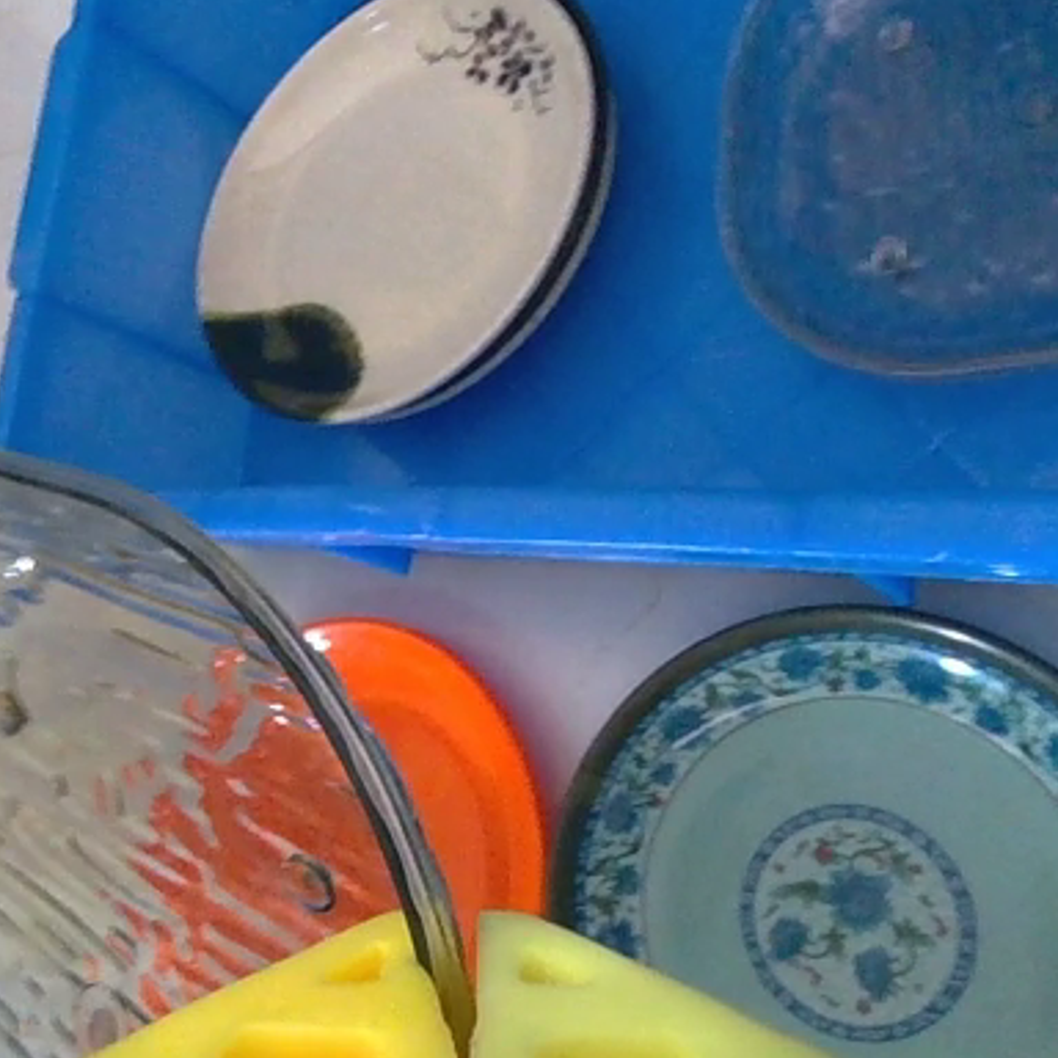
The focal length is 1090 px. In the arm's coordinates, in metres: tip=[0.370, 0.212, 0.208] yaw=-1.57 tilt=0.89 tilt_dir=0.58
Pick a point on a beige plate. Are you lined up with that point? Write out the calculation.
Beige plate: at (403, 185)
Where the gripper would land if it went straight down: (925, 896)
Gap right in the image ~ -0.135 m
Gap up in the image ~ 0.219 m
Image right, in the arm's axes = (cos(yaw), sin(yaw)) = (cos(-1.57), sin(-1.57)) = (0.001, -1.000)
Image up, in the arm's axes = (-sin(yaw), cos(yaw)) = (1.000, 0.001)
Move = gap right * image right + gap up * image up = -0.135 * (0.001, -1.000) + 0.219 * (1.000, 0.001) = (0.219, 0.135) m
Goal = tip + move = (0.370, 0.212) + (0.219, 0.135) = (0.589, 0.347) m
Distance to move = sqrt(0.219**2 + 0.135**2) = 0.257 m
Lined up (within 0.02 m)? 0.257 >= 0.02, so no
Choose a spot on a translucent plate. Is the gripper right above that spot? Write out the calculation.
Translucent plate: at (1037, 144)
Where the gripper would land if it went straight down: (925, 896)
Gap right in the image ~ 0.043 m
Gap up in the image ~ 0.171 m
Image right, in the arm's axes = (cos(yaw), sin(yaw)) = (cos(-1.57), sin(-1.57)) = (0.001, -1.000)
Image up, in the arm's axes = (-sin(yaw), cos(yaw)) = (1.000, 0.001)
Move = gap right * image right + gap up * image up = 0.043 * (0.001, -1.000) + 0.171 * (1.000, 0.001) = (0.171, -0.043) m
Goal = tip + move = (0.370, 0.212) + (0.171, -0.043) = (0.541, 0.169) m
Distance to move = sqrt(0.171**2 + (-0.043)**2) = 0.176 m
Lined up (within 0.02 m)? 0.176 >= 0.02, so no
